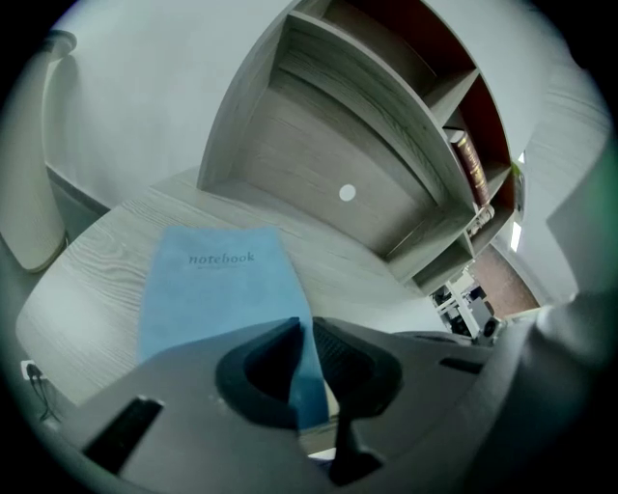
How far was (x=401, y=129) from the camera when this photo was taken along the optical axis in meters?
0.252

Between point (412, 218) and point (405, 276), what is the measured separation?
0.202m

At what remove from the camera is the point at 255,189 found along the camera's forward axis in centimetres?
33.9

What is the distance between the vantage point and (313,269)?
24.9 centimetres

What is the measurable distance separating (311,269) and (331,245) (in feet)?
0.410

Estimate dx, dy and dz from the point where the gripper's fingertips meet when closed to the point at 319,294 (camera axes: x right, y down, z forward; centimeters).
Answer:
(0.9, 1.9, 10.4)

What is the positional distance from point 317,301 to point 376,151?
37.4cm

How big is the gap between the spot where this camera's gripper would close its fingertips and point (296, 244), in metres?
0.177

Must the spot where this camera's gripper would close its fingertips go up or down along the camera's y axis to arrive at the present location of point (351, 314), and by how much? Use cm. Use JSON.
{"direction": "down", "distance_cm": 5.6}

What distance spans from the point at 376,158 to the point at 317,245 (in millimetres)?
275

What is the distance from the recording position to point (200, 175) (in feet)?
0.675

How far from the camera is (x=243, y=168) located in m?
0.318

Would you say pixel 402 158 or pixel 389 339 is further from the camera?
pixel 402 158

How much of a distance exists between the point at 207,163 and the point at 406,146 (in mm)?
435

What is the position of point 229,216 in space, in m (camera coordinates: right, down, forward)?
(-0.131, -0.051, 0.223)

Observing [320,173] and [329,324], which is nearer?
[329,324]

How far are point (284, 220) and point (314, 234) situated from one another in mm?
78

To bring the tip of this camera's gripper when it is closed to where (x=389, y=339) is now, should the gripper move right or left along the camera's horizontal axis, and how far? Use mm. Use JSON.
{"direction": "right", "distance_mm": 33}

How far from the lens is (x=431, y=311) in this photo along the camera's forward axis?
0.455 meters

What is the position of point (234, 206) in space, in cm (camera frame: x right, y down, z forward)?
(-13.7, -7.5, 24.8)

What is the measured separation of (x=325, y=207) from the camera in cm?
41.0

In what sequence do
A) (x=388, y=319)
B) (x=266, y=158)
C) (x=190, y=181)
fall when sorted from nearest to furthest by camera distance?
(x=190, y=181), (x=388, y=319), (x=266, y=158)

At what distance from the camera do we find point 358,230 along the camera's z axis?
465mm

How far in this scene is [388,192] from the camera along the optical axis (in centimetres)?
38.4

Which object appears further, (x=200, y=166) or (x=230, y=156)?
(x=230, y=156)

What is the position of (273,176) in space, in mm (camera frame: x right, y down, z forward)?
(-87, -180, 341)

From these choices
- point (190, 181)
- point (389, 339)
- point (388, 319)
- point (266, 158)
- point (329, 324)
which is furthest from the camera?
point (266, 158)
